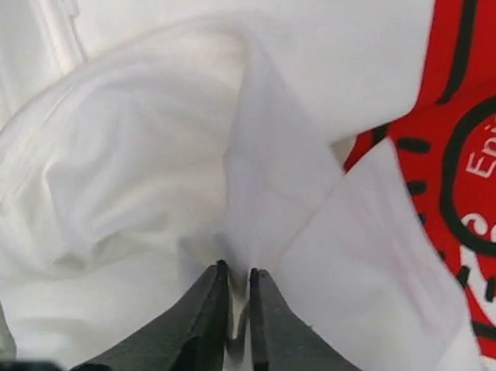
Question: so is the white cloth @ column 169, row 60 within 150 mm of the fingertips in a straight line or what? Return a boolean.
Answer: true

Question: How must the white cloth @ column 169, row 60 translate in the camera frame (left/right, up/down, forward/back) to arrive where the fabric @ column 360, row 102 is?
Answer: right 69 mm; down 12 mm; forward 12 mm

